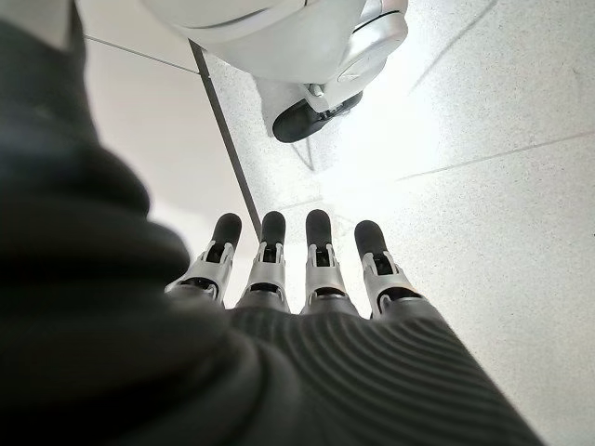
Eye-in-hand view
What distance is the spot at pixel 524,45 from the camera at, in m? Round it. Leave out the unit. 0.43
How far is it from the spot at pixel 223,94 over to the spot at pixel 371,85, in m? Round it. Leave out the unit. 0.30
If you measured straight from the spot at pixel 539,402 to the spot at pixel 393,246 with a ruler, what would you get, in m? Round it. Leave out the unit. 0.50
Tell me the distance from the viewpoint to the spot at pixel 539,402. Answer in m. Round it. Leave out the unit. 0.60
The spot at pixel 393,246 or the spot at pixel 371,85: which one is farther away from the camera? spot at pixel 393,246
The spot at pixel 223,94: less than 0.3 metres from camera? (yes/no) no
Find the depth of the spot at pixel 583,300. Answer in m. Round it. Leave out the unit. 0.52
